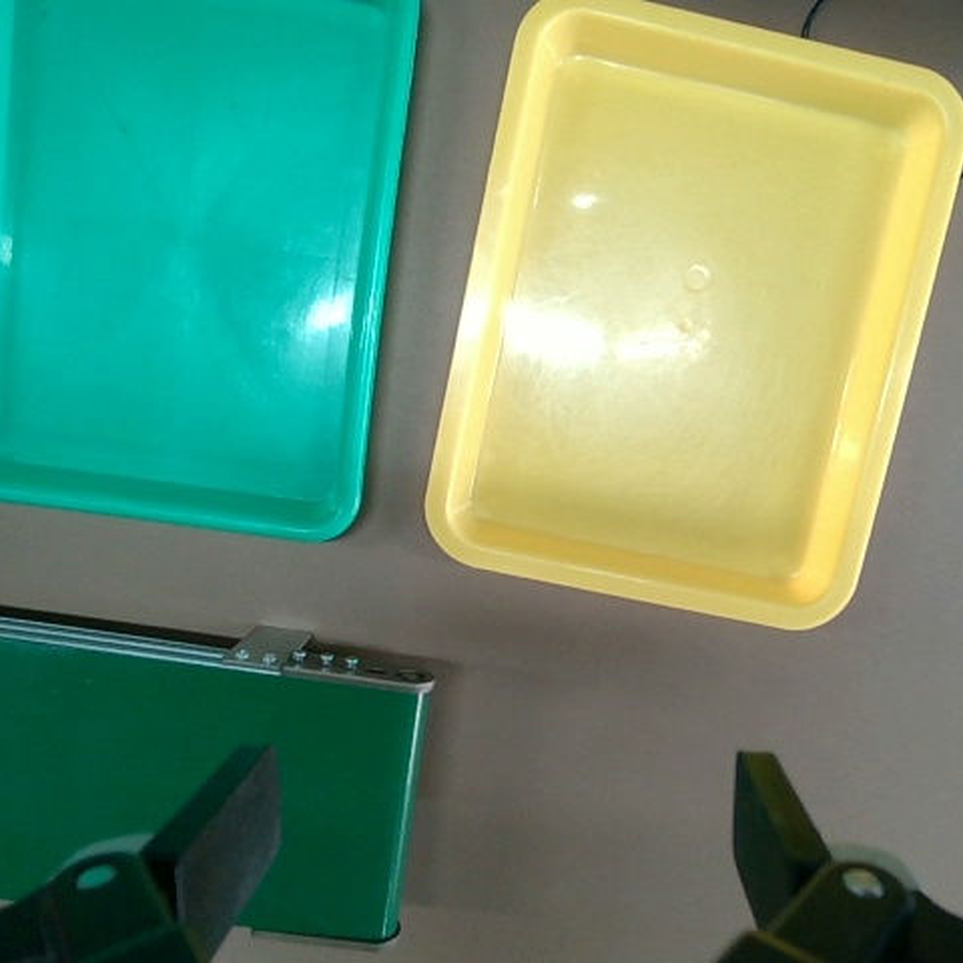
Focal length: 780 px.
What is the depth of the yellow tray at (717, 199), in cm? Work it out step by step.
Actual size ≈ 26.2 cm
Edges: (472, 265), (911, 359)
Size in pixels = √((911 − 472)² + (359 − 265)²) = 449 px
Distance = focal length × actual size / size in pixels = 780 × 26.2 / 449 = 45.5 cm
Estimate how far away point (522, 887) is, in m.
0.514
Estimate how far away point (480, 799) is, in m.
0.506
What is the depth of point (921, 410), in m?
0.487
